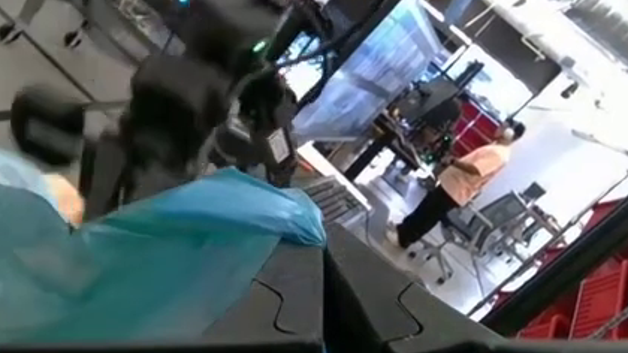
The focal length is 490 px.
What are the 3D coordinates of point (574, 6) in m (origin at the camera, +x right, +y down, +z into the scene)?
(2.034, -1.331, 3.884)

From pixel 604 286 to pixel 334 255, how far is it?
223.8 cm

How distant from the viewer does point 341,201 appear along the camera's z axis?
54.61 inches

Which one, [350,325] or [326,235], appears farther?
[326,235]

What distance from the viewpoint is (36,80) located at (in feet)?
8.997

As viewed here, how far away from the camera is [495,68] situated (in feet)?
16.006

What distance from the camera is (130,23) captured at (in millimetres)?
3274

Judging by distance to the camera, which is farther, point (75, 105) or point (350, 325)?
point (75, 105)

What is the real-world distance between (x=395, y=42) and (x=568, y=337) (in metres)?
1.438

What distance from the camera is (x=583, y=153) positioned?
188.09 inches

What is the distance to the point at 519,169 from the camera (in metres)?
4.874

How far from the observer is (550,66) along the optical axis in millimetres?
4799

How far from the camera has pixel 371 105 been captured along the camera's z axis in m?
1.452

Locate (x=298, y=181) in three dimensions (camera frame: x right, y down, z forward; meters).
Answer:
(-0.044, 0.013, 1.279)

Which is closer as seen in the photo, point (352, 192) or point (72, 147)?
point (72, 147)

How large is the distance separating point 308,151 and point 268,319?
1.546 meters

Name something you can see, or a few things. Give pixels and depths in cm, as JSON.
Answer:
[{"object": "person", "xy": [462, 180], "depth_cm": 382.5}]

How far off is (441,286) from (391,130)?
1398 millimetres
